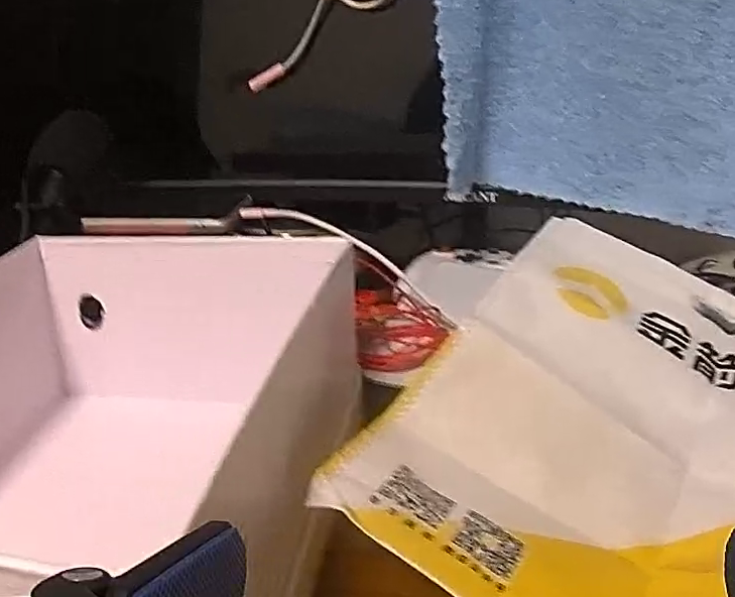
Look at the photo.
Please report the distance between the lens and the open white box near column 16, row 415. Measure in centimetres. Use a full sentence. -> In this image, the depth of the open white box near column 16, row 415 is roughly 43.3 centimetres.
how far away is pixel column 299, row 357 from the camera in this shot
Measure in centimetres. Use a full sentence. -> Pixel column 299, row 357 is at a depth of 31.4 centimetres.
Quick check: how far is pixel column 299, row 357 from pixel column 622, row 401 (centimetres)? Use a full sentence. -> Measured point to point, pixel column 299, row 357 and pixel column 622, row 401 are 18.4 centimetres apart.
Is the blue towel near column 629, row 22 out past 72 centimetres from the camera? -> Nope.
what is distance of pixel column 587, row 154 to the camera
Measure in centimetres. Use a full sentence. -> The camera is separated from pixel column 587, row 154 by 56.3 centimetres.
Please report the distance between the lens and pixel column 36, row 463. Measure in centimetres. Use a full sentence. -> Measured from the camera, pixel column 36, row 463 is 41.4 centimetres away.
